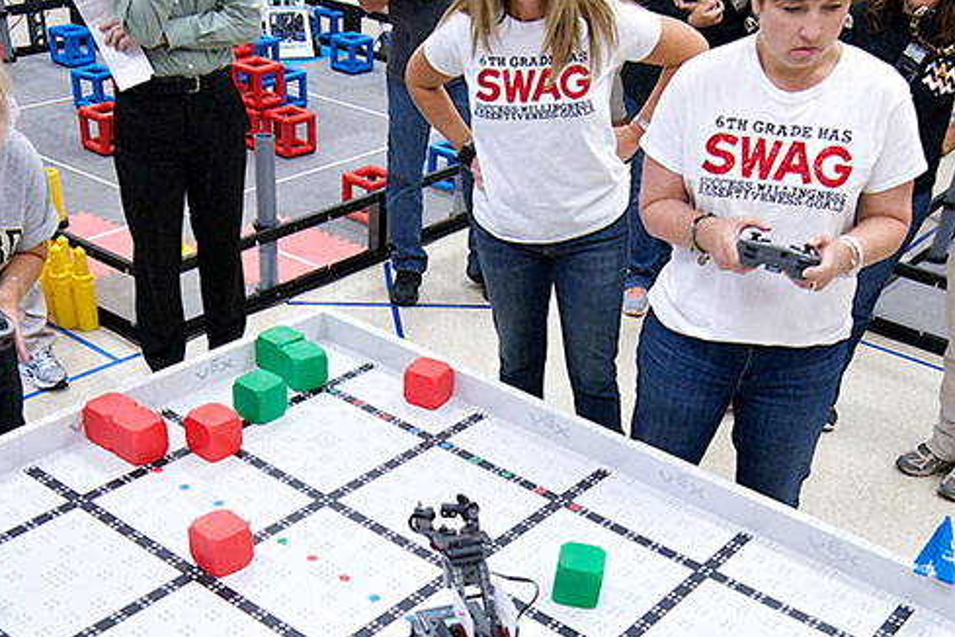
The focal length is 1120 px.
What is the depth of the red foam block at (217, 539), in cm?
153.2
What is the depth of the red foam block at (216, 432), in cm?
177.0
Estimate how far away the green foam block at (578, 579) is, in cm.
152.7
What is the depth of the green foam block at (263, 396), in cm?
186.6
